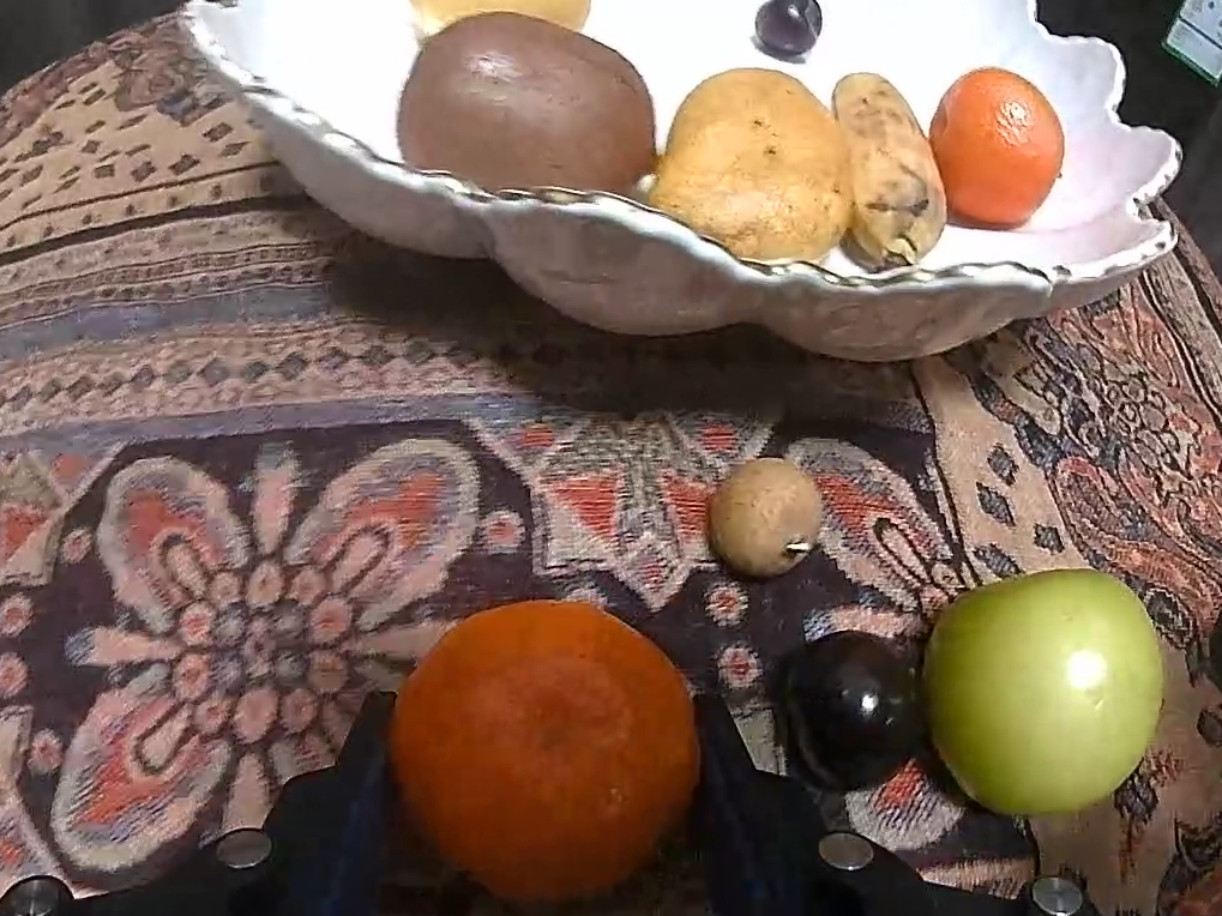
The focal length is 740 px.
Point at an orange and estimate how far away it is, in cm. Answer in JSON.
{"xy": [541, 735], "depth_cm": 9.2}
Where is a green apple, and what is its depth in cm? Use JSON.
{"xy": [1041, 670], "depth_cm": 9.6}
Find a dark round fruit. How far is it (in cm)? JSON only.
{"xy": [848, 692], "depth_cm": 11.4}
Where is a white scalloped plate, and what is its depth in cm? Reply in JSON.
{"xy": [314, 37], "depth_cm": 17.4}
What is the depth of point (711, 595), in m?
0.142
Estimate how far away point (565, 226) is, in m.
0.099
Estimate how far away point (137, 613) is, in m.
0.135
